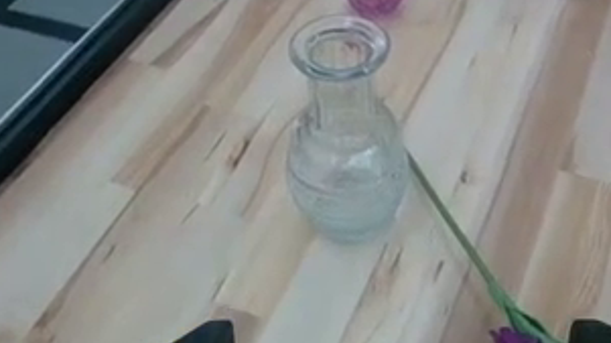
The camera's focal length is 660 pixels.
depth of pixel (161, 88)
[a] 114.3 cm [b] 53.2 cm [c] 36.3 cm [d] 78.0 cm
[b] 53.2 cm
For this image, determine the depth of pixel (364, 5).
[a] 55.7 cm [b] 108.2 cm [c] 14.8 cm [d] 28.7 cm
[a] 55.7 cm
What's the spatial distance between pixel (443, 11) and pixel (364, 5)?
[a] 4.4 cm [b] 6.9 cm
[b] 6.9 cm
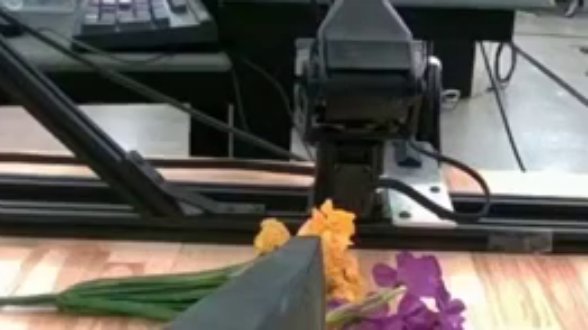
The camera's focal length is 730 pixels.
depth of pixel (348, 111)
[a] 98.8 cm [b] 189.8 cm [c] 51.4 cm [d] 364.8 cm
[c] 51.4 cm
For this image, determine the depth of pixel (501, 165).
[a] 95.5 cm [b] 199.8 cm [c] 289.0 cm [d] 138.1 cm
[c] 289.0 cm
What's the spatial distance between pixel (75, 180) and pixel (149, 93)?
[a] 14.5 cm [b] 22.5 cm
[a] 14.5 cm
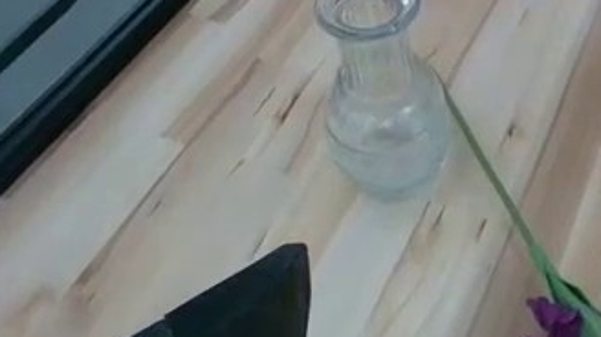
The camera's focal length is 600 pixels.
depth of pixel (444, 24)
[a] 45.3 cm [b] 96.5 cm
[a] 45.3 cm
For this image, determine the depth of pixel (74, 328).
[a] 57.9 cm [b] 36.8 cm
[b] 36.8 cm
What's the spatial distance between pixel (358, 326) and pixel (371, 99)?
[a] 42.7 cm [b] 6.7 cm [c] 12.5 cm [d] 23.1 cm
[c] 12.5 cm
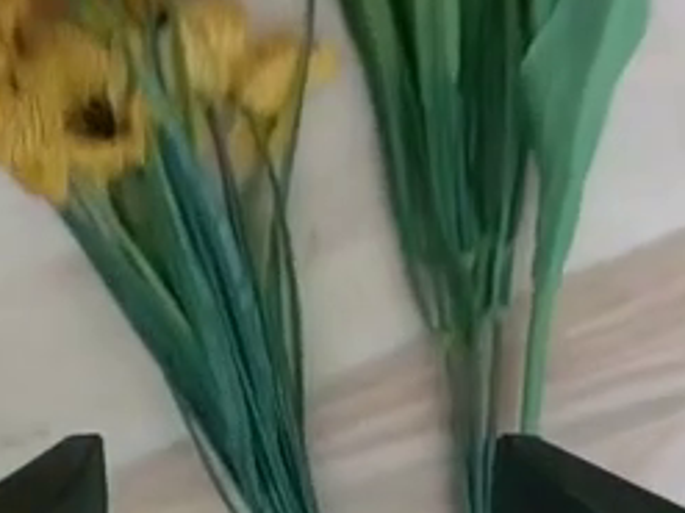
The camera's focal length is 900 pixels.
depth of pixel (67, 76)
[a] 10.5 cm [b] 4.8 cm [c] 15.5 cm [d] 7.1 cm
[c] 15.5 cm
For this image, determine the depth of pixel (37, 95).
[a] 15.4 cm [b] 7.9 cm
[a] 15.4 cm
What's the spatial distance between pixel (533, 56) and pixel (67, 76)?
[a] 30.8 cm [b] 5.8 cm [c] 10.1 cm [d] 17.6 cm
[c] 10.1 cm
